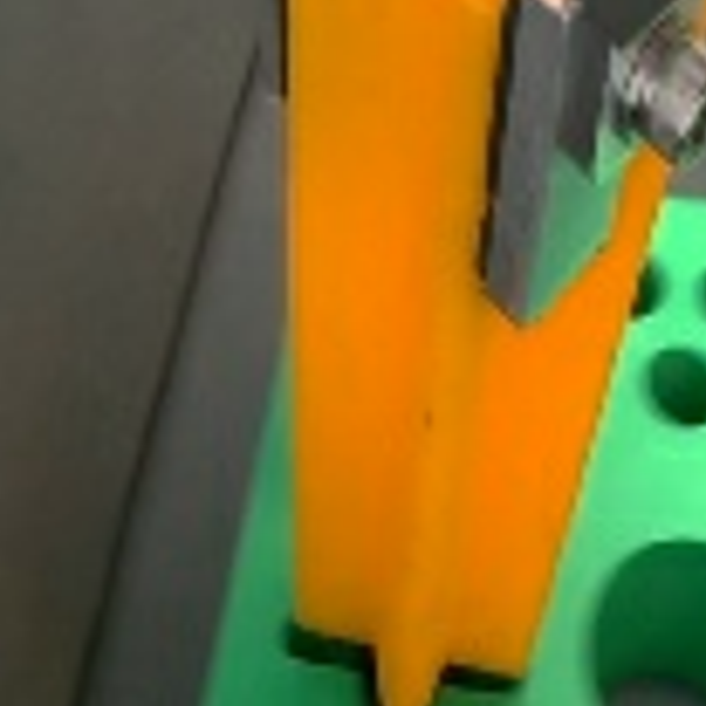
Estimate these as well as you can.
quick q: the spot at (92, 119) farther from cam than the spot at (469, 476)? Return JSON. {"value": true}
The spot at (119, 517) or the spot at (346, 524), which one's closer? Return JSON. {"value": "spot at (346, 524)"}
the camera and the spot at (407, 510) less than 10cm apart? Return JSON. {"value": false}
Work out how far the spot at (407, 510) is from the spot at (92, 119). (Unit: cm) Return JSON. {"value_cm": 22.0}
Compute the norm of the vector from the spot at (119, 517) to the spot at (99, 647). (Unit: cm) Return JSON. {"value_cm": 3.1}
